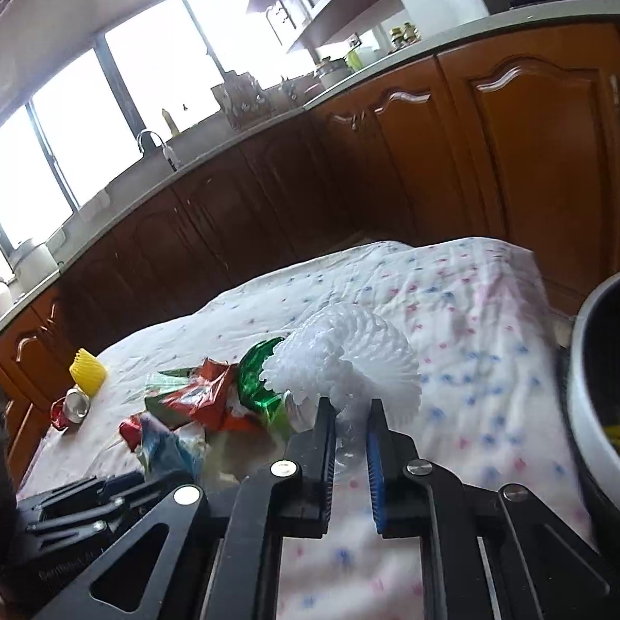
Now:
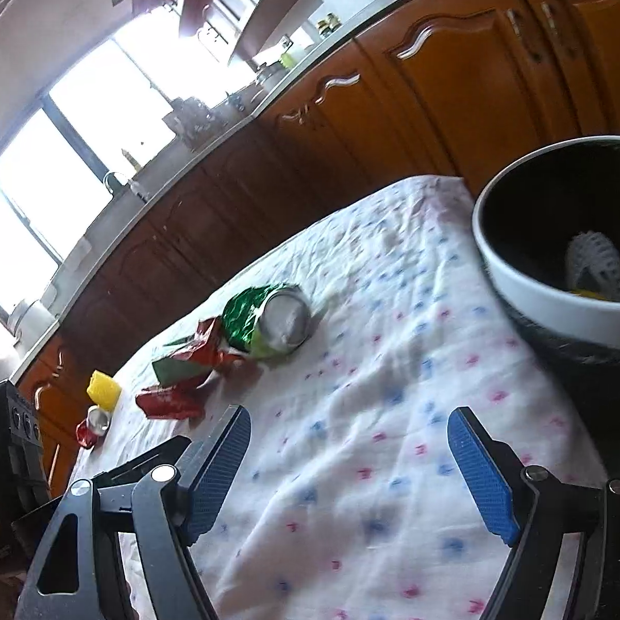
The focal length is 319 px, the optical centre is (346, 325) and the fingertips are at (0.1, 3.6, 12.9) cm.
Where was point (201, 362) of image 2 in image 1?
[205, 422]
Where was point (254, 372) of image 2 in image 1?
[266, 441]
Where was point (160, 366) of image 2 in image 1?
[153, 404]
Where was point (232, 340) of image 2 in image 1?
[245, 398]
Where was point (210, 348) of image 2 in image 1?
[218, 409]
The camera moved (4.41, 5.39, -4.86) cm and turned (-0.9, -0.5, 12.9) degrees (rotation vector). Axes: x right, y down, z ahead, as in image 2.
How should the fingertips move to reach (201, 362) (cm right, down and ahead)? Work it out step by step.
Same point in image 1: (205, 422)
Lens distortion: too large to triangulate
Depth ≈ 25.2 cm
Right of the camera ≈ -12.4 cm
Down from the camera ≈ 3.2 cm
From the fingertips = (right, down, depth) − fingertips = (-12.4, 3.2, 25.2) − (0.1, 3.6, 12.9) = (-12.5, -0.4, 12.3) cm
Would the fingertips close on that exact spot? no
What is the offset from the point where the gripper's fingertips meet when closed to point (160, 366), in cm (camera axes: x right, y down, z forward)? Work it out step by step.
Same point in image 1: (153, 404)
Lens distortion: too large to triangulate
Depth ≈ 26.4 cm
Right of the camera ≈ -17.7 cm
Down from the camera ≈ 3.9 cm
From the fingertips = (right, down, depth) − fingertips = (-17.7, 3.9, 26.4) − (0.1, 3.6, 12.9) = (-17.8, 0.3, 13.5) cm
Would the fingertips close on that exact spot? no
